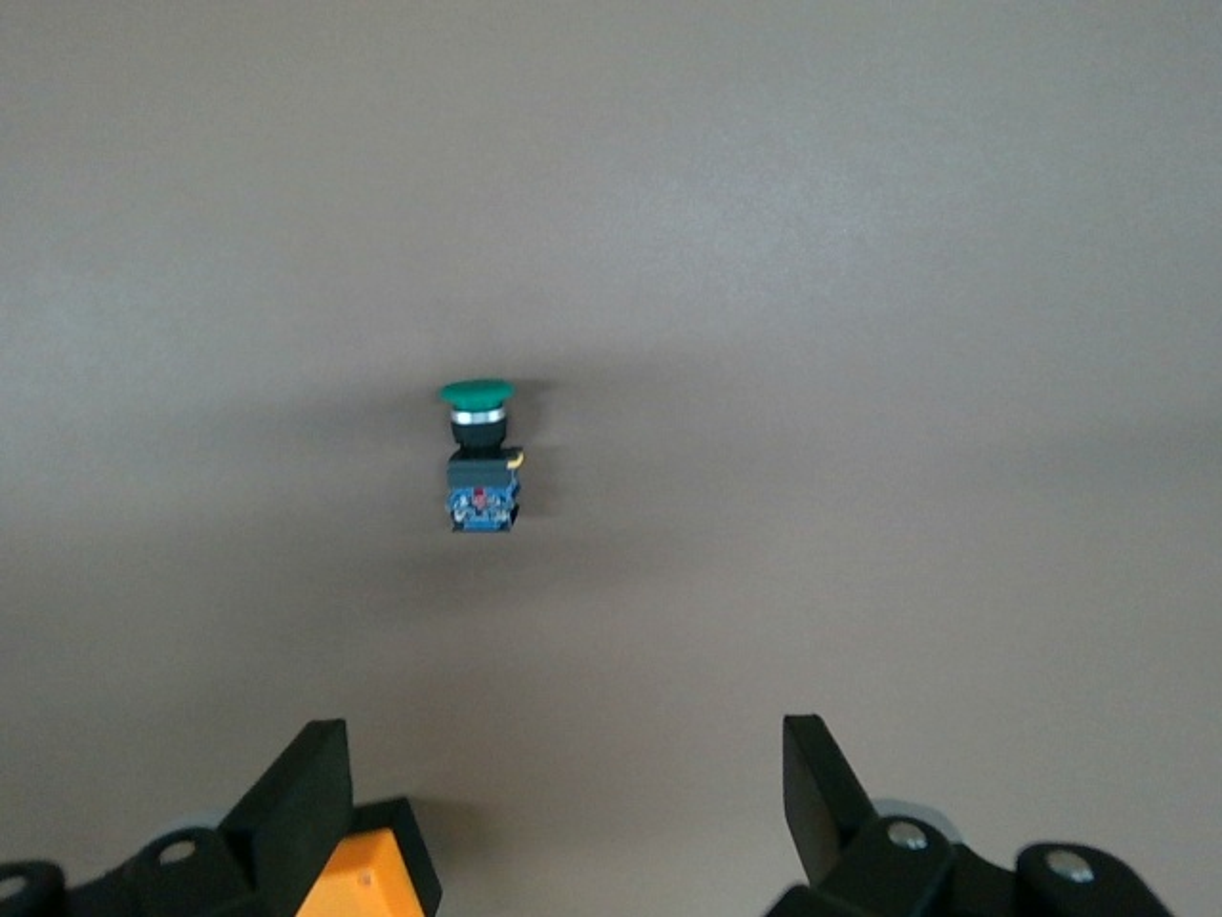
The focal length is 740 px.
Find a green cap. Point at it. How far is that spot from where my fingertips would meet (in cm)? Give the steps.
Where the fingertips would meet: pixel (566, 730), depth ≈ 16.4 cm
Green cap: pixel (472, 392), depth ≈ 39.0 cm
Ahead = object depth − fingertip depth = 39.0 − 16.4 = 22.6 cm
Right of the fingertips ≈ -6.5 cm
Down from the fingertips ≈ -9.6 cm
Straight-line distance = √(ahead² + right² + down²) = √(22.6² + (-6.5)² + (-9.6)²) = 25.4 cm
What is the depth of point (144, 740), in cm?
46.2
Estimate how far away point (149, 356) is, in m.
0.41
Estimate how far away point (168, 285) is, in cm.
40.1
